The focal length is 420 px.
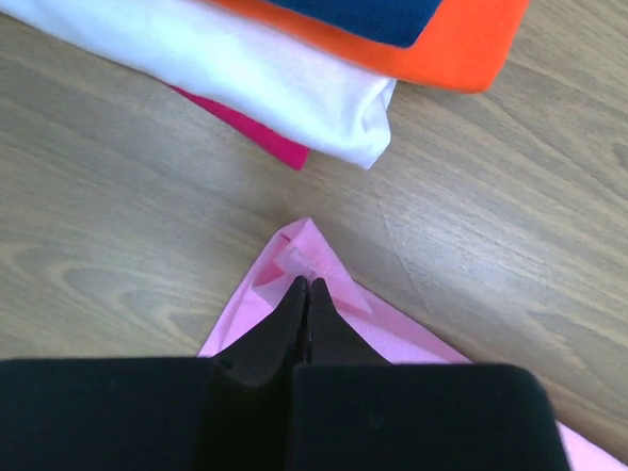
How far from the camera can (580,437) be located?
0.235 meters

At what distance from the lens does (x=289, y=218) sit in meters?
0.196

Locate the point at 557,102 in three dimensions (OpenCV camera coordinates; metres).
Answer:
(0.117, -0.064, 0.196)

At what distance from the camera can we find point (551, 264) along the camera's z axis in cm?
21.3

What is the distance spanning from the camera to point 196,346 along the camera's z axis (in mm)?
204

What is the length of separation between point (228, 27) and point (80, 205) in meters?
0.105

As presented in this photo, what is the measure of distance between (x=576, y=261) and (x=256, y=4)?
19.7 cm

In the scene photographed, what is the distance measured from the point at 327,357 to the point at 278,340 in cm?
1.4

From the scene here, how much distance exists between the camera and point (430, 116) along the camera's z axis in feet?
0.631

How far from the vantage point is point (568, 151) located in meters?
0.202

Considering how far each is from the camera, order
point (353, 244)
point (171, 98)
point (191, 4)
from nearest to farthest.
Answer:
point (191, 4) → point (171, 98) → point (353, 244)

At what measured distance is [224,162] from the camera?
188 mm

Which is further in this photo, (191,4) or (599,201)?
(599,201)

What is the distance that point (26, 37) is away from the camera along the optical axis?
171mm

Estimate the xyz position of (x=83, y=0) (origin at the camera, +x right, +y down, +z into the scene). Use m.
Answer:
(-0.075, -0.077, 0.137)

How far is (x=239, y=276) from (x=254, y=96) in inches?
3.48

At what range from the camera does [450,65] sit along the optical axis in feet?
0.484

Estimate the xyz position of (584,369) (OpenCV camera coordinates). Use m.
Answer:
(0.153, 0.075, 0.228)

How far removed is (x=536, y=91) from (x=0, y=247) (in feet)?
0.839

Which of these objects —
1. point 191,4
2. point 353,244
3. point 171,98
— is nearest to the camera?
point 191,4

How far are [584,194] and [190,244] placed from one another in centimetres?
19.7

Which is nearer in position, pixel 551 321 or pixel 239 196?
pixel 239 196

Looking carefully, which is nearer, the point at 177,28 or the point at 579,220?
the point at 177,28
